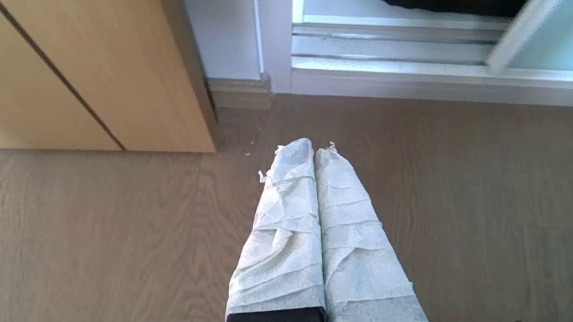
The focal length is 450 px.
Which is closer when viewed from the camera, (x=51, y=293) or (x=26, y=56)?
(x=26, y=56)

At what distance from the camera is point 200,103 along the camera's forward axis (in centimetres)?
59.2

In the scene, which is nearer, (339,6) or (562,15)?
(562,15)

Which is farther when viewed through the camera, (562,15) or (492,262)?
(492,262)

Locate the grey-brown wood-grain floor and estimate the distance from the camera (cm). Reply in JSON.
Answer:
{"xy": [28, 255], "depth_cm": 67.8}

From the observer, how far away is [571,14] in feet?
2.027

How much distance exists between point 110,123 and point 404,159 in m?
0.467

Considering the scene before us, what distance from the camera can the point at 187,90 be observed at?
0.550 m

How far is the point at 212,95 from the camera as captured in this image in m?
0.757

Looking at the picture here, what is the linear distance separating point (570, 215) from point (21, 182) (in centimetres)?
88.7

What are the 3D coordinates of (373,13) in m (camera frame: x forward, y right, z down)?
(0.777, 0.146, -0.247)

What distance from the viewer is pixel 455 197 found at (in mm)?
744

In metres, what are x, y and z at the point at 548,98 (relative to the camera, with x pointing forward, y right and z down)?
(0.793, 0.445, -0.105)

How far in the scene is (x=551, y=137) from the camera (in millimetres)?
788

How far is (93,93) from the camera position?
55.9 centimetres

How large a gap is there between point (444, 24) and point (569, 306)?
479mm

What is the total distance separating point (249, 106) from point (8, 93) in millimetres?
365

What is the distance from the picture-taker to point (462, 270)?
0.699 meters
